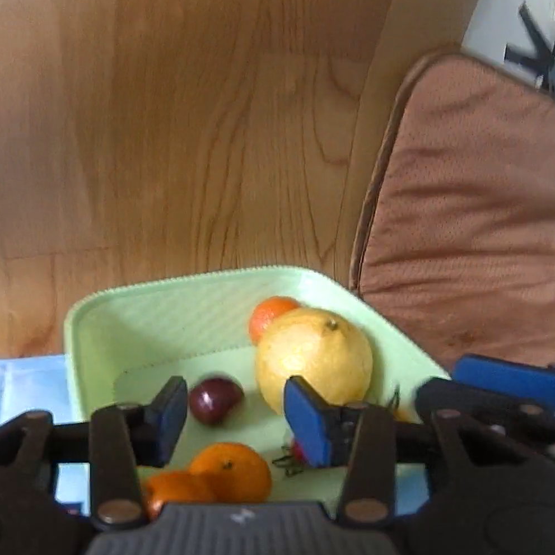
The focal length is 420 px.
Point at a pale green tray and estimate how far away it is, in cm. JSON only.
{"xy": [98, 319], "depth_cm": 24.0}
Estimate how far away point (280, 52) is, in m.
0.24
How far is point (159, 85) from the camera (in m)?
0.23
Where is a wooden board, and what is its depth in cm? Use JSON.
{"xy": [120, 100], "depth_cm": 23.1}
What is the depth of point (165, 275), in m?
0.32
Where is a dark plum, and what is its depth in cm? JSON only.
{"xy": [215, 400], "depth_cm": 21.7}
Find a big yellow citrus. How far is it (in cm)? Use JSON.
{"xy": [313, 355], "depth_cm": 20.2}
